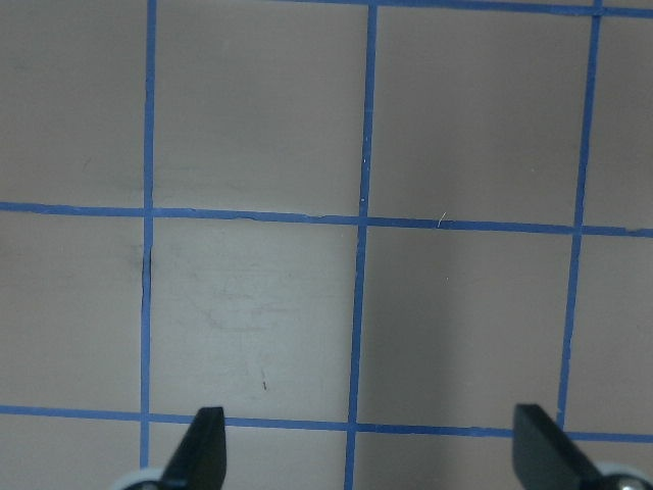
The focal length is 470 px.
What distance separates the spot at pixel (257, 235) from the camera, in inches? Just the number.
20.9
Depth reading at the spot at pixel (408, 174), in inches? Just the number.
20.7
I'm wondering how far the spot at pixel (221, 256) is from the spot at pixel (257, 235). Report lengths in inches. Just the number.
1.9
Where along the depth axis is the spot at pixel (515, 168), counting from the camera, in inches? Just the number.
20.6
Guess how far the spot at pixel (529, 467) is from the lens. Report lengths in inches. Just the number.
5.3
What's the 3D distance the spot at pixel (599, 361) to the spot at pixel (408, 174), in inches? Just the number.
12.1
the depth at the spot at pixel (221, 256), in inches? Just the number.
21.0
